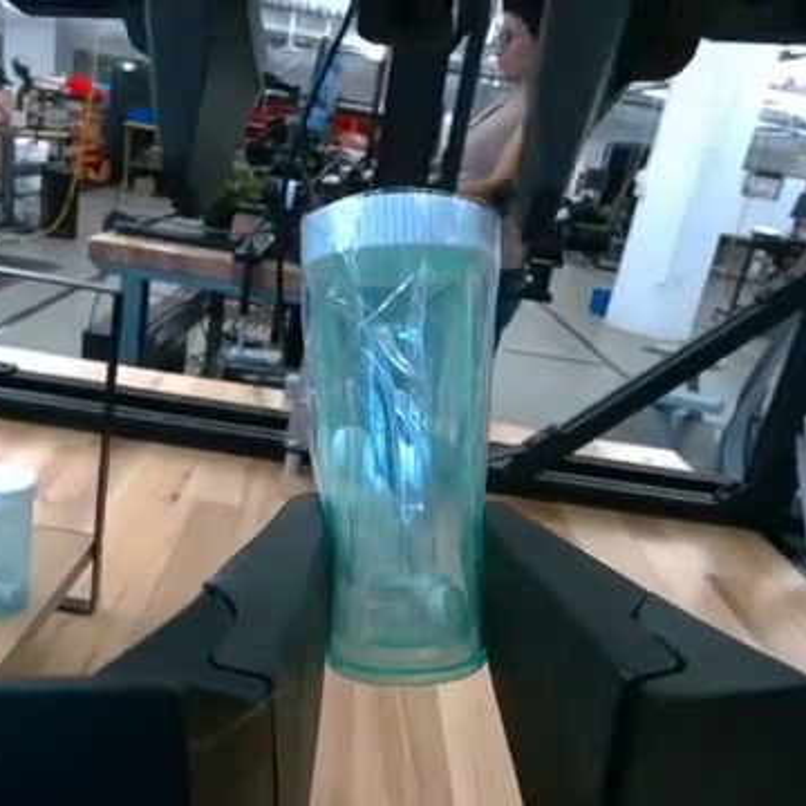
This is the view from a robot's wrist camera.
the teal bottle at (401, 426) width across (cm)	2.4
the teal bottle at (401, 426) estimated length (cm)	6.4
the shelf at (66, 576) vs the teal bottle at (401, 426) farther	shelf
